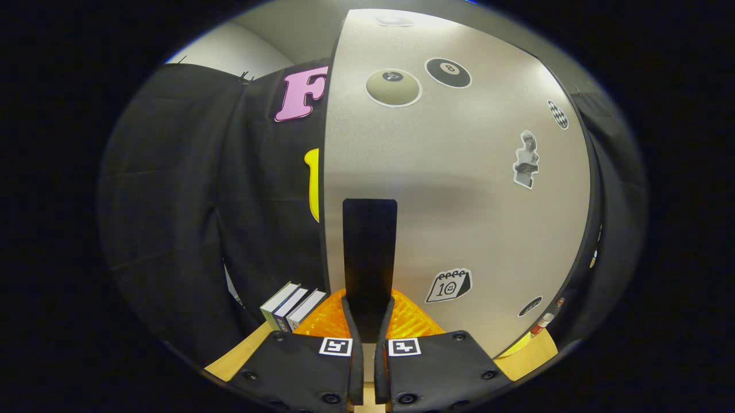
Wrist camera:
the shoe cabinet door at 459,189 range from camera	6.0 in
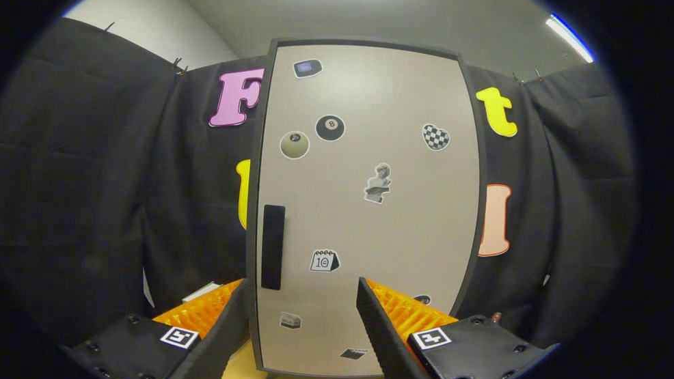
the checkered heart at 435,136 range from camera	12.6 in
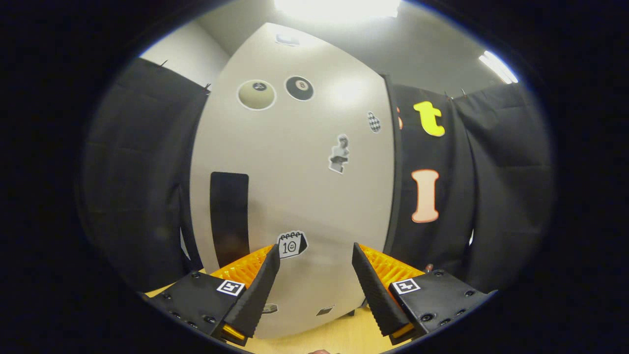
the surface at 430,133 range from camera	24.8 in
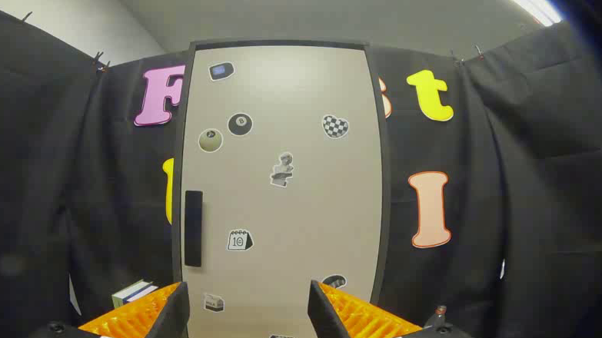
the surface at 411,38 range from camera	88.1 in
